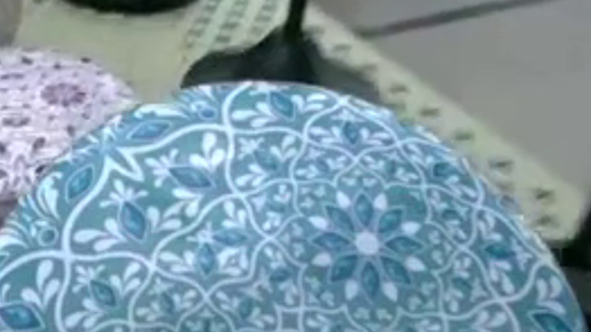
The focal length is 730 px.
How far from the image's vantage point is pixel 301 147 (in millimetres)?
78

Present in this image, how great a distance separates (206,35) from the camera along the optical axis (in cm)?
27.9

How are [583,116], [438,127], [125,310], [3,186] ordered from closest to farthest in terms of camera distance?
[125,310]
[3,186]
[438,127]
[583,116]

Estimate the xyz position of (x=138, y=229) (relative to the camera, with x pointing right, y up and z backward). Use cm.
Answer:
(-1.5, -0.6, -7.0)

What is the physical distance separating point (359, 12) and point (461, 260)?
2.610 meters

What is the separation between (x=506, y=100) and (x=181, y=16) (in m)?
2.091

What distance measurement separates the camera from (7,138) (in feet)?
0.479

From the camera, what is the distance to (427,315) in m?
0.073

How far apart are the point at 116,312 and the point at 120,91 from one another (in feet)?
0.360

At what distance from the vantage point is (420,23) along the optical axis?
2.604 metres

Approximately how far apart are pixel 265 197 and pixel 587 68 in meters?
2.608

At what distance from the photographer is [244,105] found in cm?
8.1

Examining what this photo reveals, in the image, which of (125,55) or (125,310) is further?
(125,55)

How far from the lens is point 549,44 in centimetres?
261.2

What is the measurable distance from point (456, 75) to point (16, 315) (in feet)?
7.716

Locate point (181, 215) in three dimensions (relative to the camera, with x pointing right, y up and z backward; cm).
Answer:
(-1.1, -0.5, -7.2)

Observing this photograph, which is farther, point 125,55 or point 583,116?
point 583,116

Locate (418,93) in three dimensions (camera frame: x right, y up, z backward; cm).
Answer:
(4.2, 2.6, -26.7)

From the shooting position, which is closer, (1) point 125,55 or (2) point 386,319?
(2) point 386,319

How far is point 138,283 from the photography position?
2.66 inches

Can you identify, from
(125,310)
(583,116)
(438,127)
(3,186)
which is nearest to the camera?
(125,310)

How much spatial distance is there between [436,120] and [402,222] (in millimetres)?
184

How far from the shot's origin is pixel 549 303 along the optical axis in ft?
0.250
